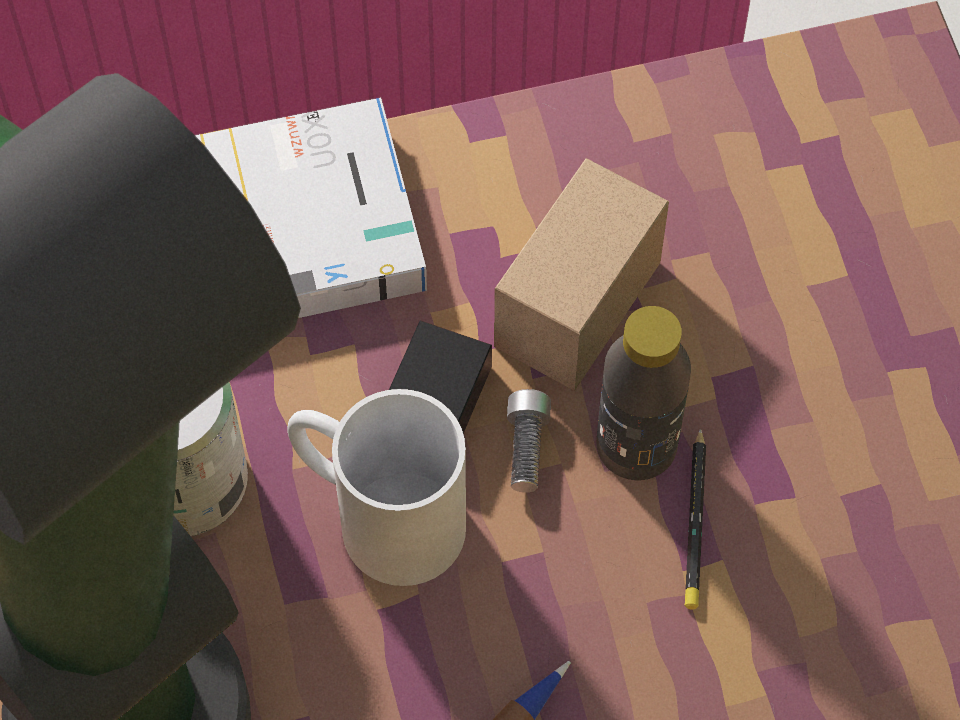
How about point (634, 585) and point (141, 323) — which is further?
point (634, 585)

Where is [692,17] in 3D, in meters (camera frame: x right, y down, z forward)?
(0.179, -0.288, 2.007)

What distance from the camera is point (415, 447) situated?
132.9 cm

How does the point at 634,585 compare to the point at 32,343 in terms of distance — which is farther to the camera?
the point at 634,585

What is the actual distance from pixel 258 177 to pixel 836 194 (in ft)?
1.15

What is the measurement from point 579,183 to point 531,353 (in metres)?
0.10

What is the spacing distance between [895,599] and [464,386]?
27.0 centimetres

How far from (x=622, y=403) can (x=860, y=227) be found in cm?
24.1

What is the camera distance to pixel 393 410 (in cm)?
128.8

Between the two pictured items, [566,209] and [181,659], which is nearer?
[181,659]

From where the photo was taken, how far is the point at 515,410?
136.1 cm

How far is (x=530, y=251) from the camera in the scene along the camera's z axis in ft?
4.43

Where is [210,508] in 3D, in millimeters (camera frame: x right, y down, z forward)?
(-149, 82, 1323)

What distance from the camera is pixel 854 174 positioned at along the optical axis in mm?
1458

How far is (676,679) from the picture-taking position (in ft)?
4.30

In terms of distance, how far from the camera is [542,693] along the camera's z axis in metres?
1.29

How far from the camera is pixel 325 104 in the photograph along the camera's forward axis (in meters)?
1.98

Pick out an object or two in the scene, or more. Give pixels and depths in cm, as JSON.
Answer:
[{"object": "bottle", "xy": [643, 396], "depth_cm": 127.4}, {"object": "mug", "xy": [393, 469], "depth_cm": 135.6}]
